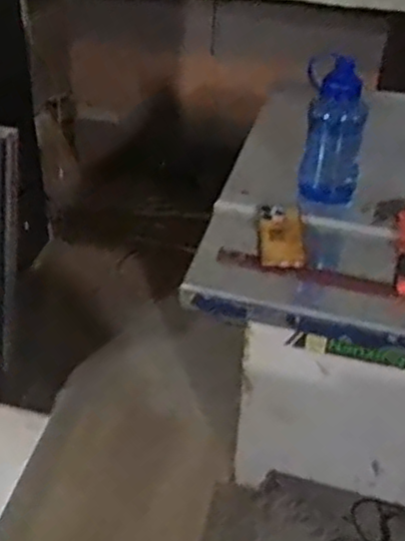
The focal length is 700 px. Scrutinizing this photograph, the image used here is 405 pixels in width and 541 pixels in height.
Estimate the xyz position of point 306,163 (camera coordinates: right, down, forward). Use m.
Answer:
(0.206, -0.215, 1.401)

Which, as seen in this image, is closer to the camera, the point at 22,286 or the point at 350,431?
the point at 350,431

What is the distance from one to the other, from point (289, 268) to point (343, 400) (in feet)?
1.704

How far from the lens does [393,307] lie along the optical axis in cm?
111.1

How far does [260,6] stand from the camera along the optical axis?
2.230m

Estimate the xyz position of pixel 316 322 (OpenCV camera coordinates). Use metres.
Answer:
(0.177, 0.080, 1.118)

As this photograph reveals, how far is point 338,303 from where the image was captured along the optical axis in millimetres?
1114

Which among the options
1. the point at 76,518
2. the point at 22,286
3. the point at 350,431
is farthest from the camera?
the point at 22,286

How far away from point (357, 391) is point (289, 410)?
0.589ft

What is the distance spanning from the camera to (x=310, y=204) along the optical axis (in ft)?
4.758

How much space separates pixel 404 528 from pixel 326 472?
202 millimetres

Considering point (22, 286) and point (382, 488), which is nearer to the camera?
point (382, 488)

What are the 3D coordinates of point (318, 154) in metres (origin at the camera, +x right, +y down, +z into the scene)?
(0.219, -0.222, 1.337)

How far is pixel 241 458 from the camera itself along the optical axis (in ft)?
5.815

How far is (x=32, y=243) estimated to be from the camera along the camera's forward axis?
1929mm

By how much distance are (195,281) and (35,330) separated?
1024mm

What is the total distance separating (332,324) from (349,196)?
13.97 inches

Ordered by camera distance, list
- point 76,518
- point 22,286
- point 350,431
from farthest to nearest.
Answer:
point 22,286 → point 350,431 → point 76,518

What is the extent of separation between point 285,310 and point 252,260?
4.22 inches

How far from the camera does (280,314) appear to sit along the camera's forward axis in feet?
3.695

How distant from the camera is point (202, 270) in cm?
115.7

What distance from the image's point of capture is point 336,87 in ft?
4.052

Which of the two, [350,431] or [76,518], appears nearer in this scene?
[76,518]
